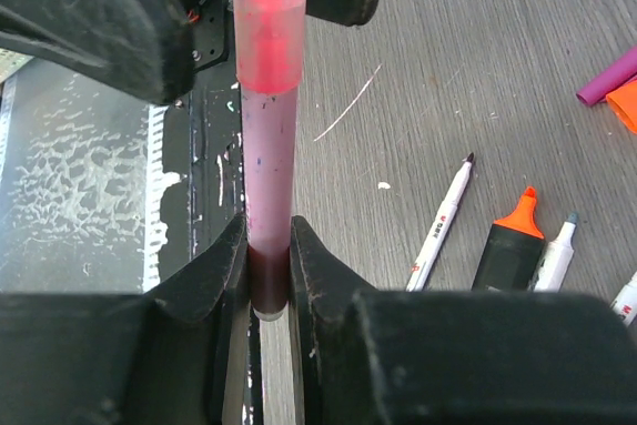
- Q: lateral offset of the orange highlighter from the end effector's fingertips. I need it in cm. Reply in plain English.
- The side offset from the fingertips to the orange highlighter works out to 13.7 cm right.
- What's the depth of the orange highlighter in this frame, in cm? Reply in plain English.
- The orange highlighter is at a depth of 24.3 cm.
